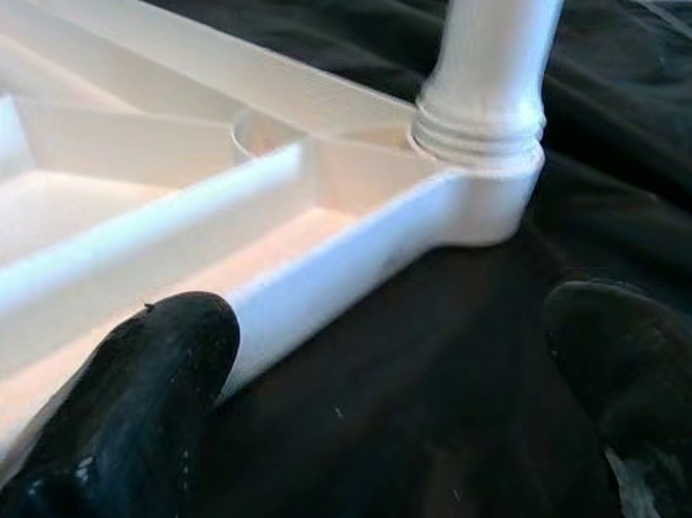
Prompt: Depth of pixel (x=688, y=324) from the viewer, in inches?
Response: The depth is 2.9 inches.

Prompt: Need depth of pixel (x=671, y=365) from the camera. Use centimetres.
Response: It's roughly 6.8 centimetres from the lens.

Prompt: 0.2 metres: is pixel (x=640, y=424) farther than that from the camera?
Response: no

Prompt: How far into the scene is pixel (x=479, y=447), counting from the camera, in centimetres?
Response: Estimated at 14.0 centimetres.

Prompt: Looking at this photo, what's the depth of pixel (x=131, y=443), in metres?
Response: Roughly 0.061 metres.

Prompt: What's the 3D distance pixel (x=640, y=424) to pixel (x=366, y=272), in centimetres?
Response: It's about 10.9 centimetres.

